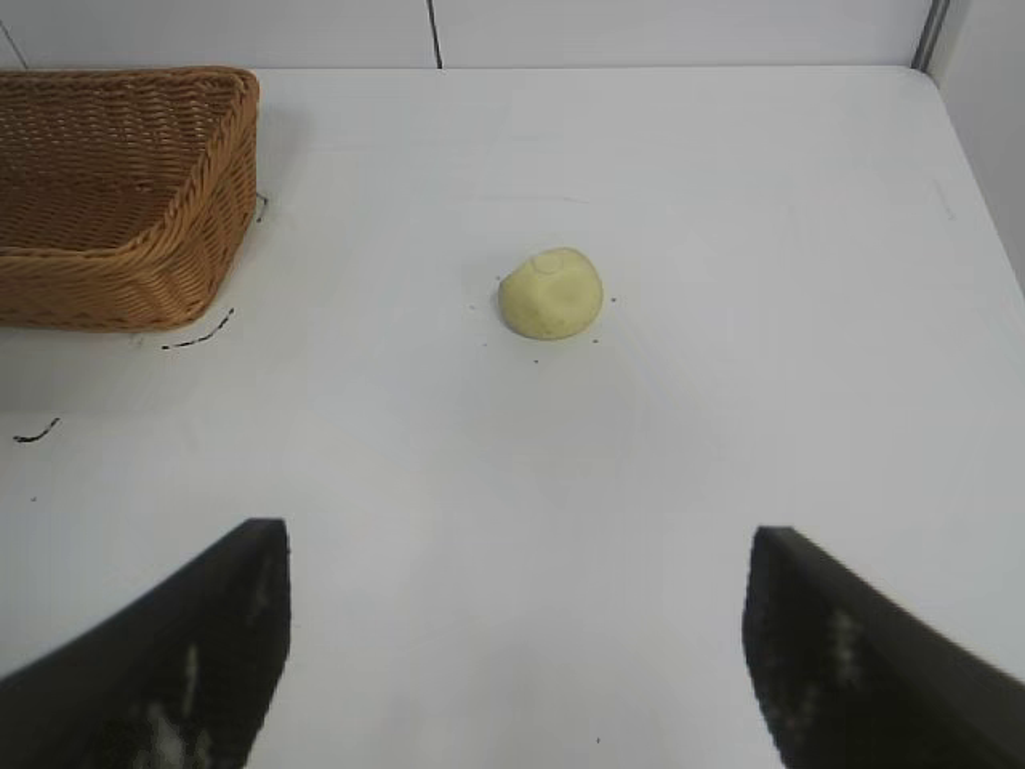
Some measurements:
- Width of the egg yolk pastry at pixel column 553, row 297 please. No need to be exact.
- The estimated width of the egg yolk pastry at pixel column 553, row 297 is 6 centimetres.
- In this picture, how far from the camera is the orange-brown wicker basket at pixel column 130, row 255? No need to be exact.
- The distance from the camera to the orange-brown wicker basket at pixel column 130, row 255 is 44 centimetres.
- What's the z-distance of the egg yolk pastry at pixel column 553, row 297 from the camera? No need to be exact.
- The egg yolk pastry at pixel column 553, row 297 has a depth from the camera of 48 centimetres.
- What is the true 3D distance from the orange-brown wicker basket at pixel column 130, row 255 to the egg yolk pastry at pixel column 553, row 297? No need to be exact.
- The distance of the orange-brown wicker basket at pixel column 130, row 255 from the egg yolk pastry at pixel column 553, row 297 is about 23 centimetres.
